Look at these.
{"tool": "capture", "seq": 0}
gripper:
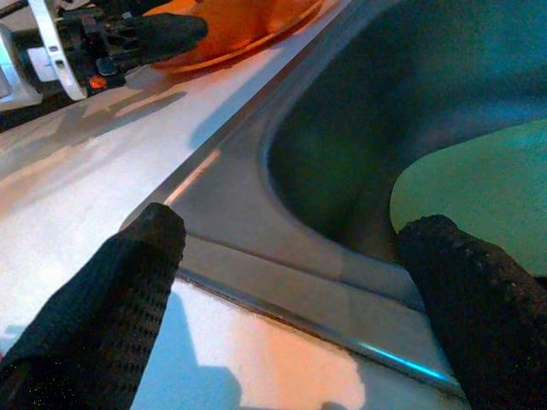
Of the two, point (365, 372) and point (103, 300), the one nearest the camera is point (103, 300).
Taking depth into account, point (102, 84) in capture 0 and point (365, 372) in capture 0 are 27 centimeters apart.
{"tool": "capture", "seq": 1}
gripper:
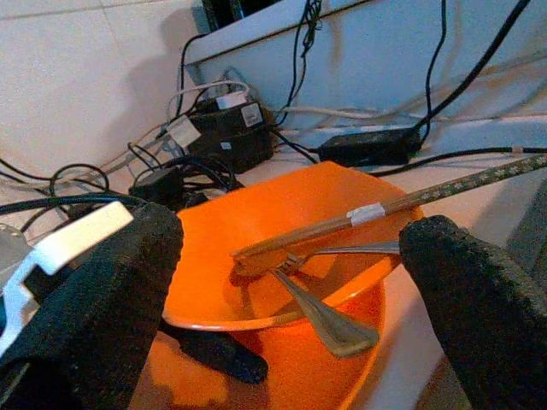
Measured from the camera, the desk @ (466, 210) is 31 centimeters away.
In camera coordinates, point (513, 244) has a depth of 26 centimeters.
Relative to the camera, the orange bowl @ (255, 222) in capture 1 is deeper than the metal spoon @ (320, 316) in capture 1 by 19 centimeters.
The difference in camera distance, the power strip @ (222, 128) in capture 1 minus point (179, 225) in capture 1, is 48 centimeters.
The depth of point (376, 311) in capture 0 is 10 centimeters.
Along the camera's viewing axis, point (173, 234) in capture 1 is 9 centimeters out.
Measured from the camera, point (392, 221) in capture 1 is 21 centimeters away.
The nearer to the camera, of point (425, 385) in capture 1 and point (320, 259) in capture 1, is point (425, 385) in capture 1.
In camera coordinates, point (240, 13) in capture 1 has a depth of 62 centimeters.
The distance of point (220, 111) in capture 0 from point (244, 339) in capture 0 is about 18 centimeters.
